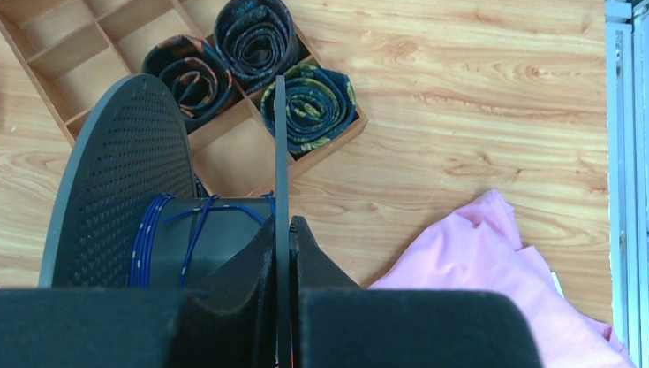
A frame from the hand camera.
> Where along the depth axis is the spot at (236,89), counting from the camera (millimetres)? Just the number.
373
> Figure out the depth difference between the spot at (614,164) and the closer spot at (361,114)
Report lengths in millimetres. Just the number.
77
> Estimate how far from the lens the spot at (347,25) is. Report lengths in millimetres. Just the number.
453
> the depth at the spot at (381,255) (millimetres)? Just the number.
411
